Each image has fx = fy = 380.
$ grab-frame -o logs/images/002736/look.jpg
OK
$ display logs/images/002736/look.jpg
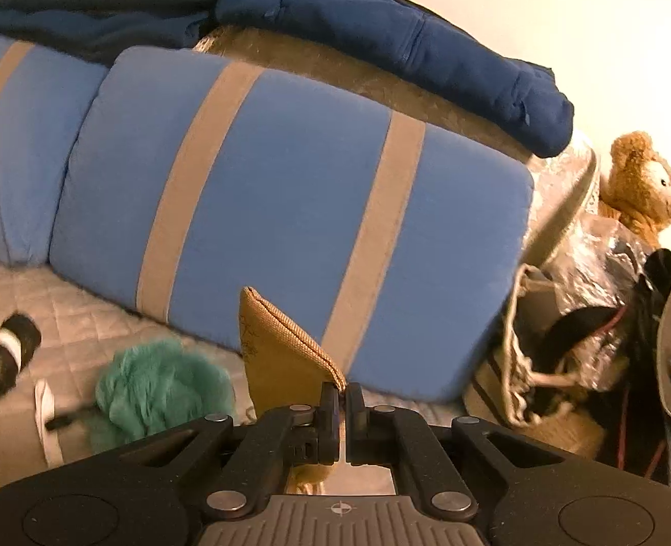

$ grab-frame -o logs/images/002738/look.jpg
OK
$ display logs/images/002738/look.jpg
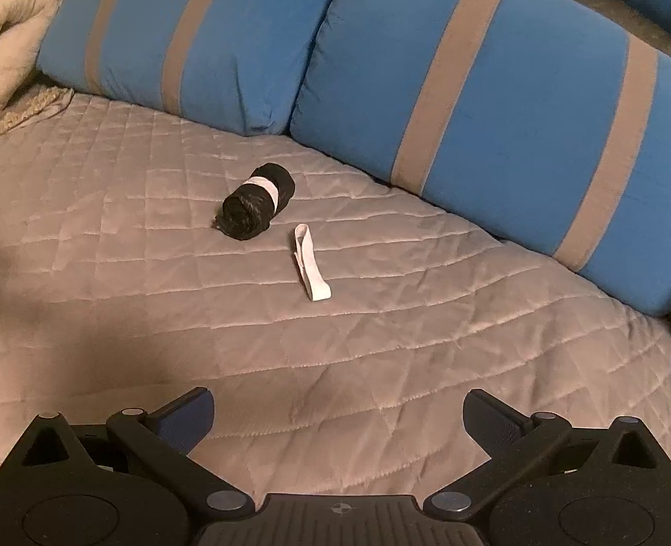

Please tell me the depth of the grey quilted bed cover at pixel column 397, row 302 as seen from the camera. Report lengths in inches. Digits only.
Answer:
12.7
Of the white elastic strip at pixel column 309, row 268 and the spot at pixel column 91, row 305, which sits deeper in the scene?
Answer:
white elastic strip at pixel column 309, row 268
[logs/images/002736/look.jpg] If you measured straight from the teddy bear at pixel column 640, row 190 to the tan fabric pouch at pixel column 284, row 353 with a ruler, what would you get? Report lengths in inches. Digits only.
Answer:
31.0
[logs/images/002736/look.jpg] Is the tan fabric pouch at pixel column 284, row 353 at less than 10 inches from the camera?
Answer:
Yep.
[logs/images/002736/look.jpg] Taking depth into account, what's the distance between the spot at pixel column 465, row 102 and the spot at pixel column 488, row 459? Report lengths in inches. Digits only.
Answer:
20.5
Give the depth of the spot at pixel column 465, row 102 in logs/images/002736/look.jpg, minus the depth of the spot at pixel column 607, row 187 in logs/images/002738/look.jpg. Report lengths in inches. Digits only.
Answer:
5.1
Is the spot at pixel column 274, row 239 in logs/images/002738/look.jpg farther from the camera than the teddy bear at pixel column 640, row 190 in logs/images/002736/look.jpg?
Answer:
Nope.
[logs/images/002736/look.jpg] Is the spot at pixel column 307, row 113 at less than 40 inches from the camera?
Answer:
Yep.
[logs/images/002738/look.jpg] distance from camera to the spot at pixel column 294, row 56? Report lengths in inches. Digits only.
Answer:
18.4
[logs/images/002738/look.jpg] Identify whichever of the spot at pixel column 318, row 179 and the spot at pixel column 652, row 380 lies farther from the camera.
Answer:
spot at pixel column 318, row 179
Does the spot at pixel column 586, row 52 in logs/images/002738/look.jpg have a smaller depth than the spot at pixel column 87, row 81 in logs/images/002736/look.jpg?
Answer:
Yep.
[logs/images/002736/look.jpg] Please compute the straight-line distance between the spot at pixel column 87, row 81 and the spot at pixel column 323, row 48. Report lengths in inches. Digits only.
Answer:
13.4
